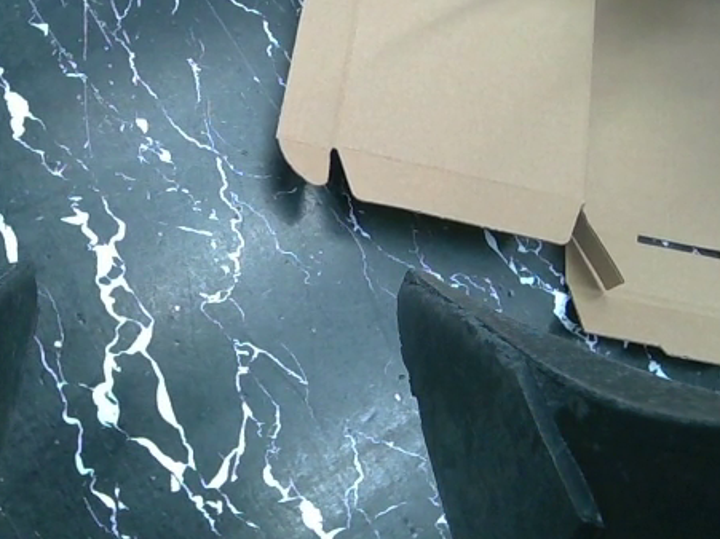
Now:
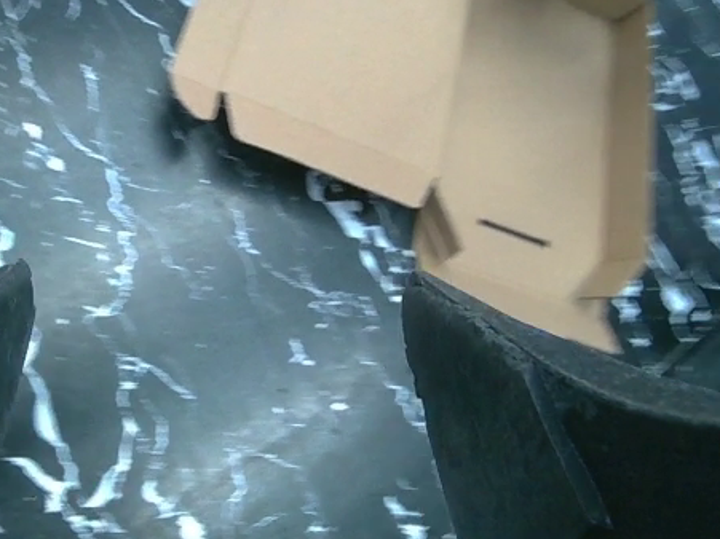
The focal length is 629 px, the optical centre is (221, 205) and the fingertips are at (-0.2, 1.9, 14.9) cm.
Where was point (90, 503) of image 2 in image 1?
[212, 484]
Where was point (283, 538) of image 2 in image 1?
[409, 528]
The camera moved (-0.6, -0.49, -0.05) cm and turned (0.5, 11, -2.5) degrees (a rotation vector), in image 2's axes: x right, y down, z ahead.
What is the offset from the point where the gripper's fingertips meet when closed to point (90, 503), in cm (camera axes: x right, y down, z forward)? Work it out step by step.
In image 1: (212, 484)
Lens distortion: small, but the point shifts too little to triangulate reliably
Depth by eye ~ 28.8 cm
Right of the camera ~ -6.1 cm
Down from the camera ~ 13.8 cm
From the fingertips = (right, down, depth) - fingertips = (-6.1, 13.8, 28.8) - (-0.2, 1.9, 14.9) = (-5.9, 11.9, 13.9) cm
Would the fingertips close on that exact spot? no
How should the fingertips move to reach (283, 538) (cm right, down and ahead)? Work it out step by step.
In image 1: (409, 528)
Lens distortion: small, but the point shifts too little to triangulate reliably
Depth by eye ~ 30.5 cm
Right of the camera ~ 3.0 cm
Down from the camera ~ 16.4 cm
From the fingertips = (right, down, depth) - fingertips = (3.0, 16.4, 30.5) - (-0.2, 1.9, 14.9) = (3.2, 14.5, 15.6) cm
Would the fingertips close on that exact spot? no
